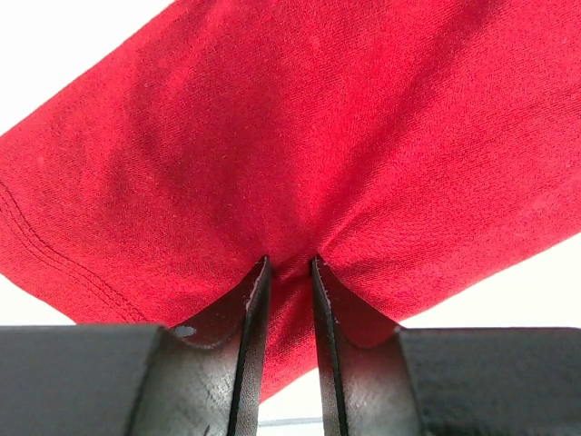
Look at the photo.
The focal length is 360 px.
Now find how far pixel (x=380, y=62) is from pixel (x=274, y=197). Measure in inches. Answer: roughly 2.2 inches
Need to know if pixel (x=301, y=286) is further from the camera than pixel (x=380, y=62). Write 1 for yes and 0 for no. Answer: 1
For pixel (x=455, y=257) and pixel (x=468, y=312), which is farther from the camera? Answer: pixel (x=468, y=312)
